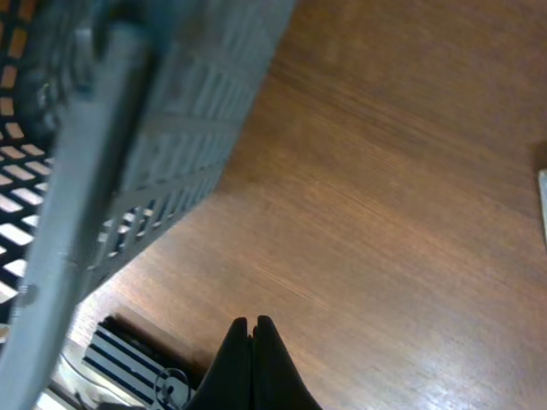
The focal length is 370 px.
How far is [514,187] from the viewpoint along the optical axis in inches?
12.97

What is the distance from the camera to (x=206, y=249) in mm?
394

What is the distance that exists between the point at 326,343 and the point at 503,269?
0.180 metres

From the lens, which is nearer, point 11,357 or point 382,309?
point 11,357

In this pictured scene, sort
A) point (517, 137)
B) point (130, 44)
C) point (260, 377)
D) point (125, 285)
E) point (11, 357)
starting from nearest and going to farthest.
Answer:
point (260, 377)
point (130, 44)
point (11, 357)
point (517, 137)
point (125, 285)

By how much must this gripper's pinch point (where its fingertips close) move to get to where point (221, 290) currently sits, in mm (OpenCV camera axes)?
(-51, 59, 303)

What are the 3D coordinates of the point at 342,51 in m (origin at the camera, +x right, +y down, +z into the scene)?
(0.062, -0.139, 0.338)

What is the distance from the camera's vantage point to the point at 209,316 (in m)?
0.406

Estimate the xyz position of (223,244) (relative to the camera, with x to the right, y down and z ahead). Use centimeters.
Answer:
(-5.3, 4.1, 38.9)

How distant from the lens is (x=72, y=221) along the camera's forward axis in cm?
9.7

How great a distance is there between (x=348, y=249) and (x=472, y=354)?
0.501ft

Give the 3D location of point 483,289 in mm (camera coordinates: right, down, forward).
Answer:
(193, 78, 347)

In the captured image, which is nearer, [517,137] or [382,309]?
[517,137]

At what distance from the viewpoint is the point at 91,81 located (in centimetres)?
8.9

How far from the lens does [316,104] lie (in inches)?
13.76

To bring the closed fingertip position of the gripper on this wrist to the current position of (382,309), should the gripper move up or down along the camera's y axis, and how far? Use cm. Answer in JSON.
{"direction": "down", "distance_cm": 6.9}

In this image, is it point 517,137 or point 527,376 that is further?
point 527,376

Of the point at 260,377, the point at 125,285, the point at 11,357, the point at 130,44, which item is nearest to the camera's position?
the point at 260,377

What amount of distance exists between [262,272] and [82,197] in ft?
0.991

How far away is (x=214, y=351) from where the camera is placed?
41.2cm

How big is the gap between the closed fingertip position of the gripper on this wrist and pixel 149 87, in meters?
0.071

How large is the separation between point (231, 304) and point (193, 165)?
0.216 metres

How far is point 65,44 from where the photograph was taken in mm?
359

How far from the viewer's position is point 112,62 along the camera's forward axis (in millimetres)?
87

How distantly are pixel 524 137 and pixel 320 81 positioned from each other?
0.592 feet

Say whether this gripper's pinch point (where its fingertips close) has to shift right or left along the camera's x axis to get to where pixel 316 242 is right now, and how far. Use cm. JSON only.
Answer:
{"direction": "right", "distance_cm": 4.7}
